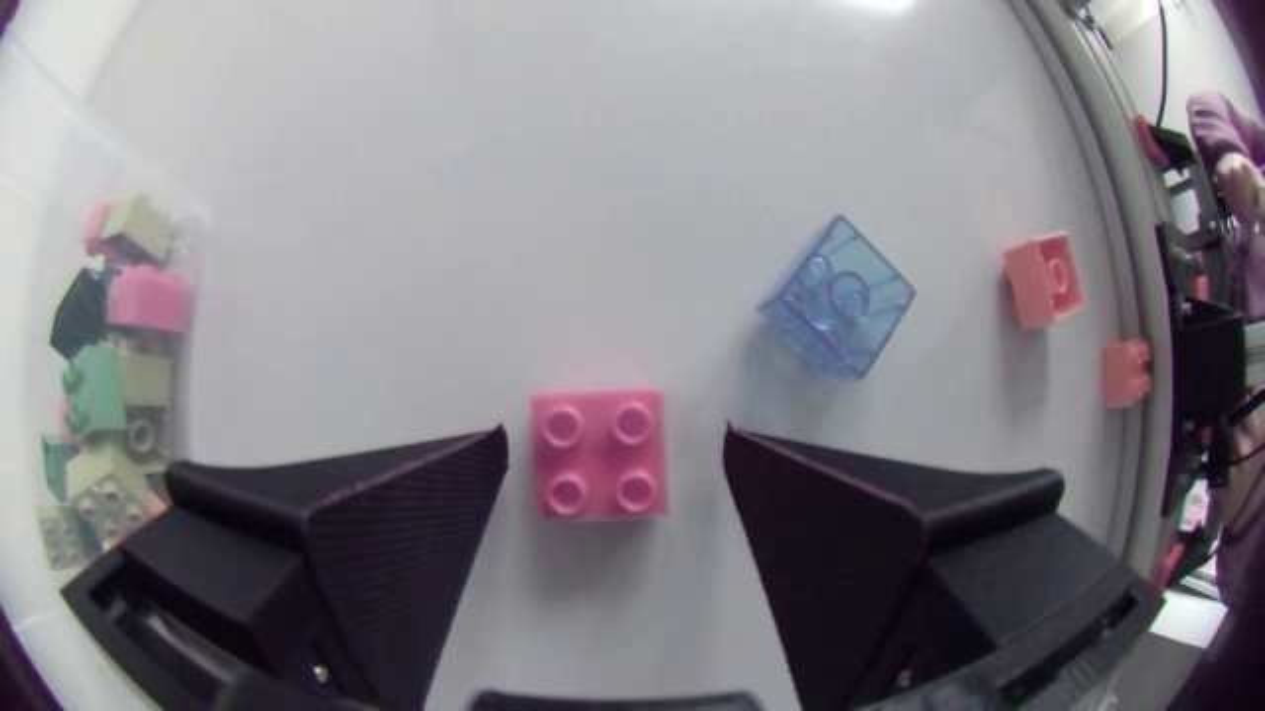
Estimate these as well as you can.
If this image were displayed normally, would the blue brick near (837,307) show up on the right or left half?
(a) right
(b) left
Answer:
(a)
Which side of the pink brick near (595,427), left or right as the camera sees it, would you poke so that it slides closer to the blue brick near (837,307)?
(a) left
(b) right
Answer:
(a)
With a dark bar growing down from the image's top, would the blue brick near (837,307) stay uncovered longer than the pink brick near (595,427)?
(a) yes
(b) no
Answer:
(b)
